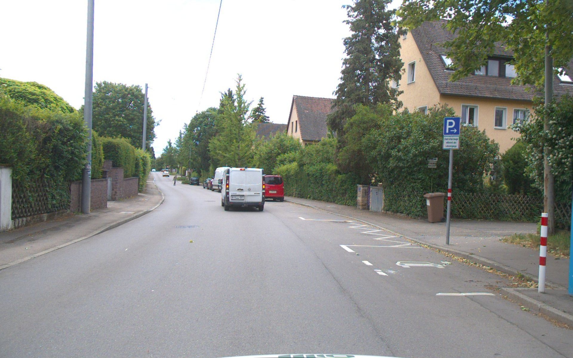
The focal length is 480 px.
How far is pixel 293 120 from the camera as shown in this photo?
6195 cm

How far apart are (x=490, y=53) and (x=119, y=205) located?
20.1 metres

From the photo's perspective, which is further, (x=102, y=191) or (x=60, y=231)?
(x=102, y=191)

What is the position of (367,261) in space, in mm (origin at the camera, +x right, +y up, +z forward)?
(1494, -1597, 9411)

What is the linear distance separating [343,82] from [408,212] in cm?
895

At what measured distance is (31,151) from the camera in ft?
40.5

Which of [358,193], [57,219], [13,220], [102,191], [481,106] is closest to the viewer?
[13,220]

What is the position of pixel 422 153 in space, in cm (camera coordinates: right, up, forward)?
(508, 82, 1867)

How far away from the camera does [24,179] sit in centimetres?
1226

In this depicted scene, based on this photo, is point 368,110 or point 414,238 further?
point 368,110

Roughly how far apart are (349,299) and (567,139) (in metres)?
8.36

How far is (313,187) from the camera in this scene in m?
33.2

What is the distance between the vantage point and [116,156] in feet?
88.6

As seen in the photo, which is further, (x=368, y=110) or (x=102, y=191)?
(x=368, y=110)

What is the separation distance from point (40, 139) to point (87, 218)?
4.07m

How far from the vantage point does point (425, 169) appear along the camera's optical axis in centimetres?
1897

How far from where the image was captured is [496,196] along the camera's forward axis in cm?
2007

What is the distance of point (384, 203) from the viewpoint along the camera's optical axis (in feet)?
73.7

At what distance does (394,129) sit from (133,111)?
44.6 m

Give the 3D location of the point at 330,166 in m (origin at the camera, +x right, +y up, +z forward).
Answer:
(2.39, 0.59, 29.48)

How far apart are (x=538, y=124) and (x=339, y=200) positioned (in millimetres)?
15742

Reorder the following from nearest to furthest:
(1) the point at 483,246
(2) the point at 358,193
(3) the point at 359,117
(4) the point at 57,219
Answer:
1. (1) the point at 483,246
2. (4) the point at 57,219
3. (3) the point at 359,117
4. (2) the point at 358,193

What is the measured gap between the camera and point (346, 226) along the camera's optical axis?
1651 cm
